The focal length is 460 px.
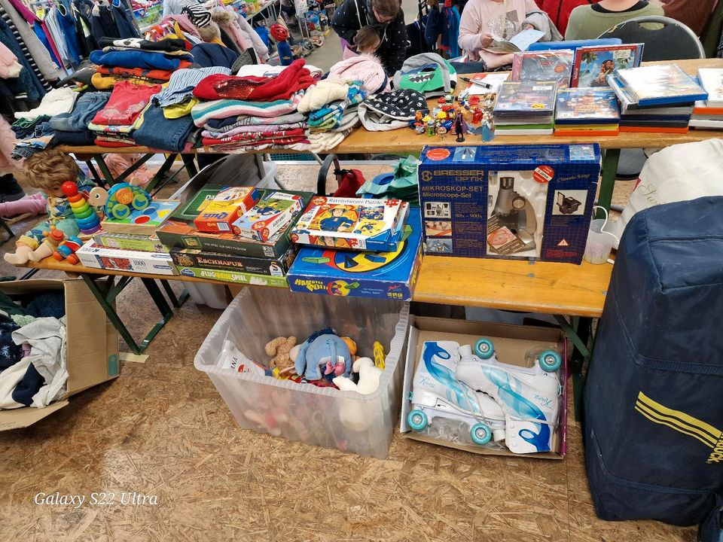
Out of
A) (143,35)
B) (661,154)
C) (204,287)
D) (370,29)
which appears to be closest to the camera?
(661,154)

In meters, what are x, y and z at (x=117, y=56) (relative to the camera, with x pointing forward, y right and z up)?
(2.31, -1.23, 1.08)

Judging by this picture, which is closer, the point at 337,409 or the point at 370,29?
the point at 337,409

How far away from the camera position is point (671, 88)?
4.80 feet

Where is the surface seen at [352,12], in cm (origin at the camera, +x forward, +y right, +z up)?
(379, -8, 214)

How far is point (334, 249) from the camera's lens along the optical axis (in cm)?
178

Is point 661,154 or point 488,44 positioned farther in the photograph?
point 488,44

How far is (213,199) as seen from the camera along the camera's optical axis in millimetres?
1996

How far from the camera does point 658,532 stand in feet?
5.29

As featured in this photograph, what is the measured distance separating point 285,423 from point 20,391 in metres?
1.21

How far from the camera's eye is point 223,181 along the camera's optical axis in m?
2.58

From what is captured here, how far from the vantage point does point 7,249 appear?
12.9ft

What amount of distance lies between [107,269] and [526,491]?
206 centimetres

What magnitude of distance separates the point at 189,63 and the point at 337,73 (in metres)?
0.90

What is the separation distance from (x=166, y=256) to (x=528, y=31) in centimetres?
220

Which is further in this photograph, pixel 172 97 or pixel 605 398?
pixel 172 97

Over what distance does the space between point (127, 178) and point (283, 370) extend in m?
3.13

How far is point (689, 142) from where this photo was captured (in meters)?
1.49

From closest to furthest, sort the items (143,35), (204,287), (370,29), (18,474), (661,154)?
(661,154)
(18,474)
(204,287)
(370,29)
(143,35)

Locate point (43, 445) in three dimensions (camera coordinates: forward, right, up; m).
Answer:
(2.28, -1.58, -0.87)

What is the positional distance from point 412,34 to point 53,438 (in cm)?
469

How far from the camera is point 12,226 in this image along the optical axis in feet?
13.8

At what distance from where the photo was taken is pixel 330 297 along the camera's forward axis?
2256 mm
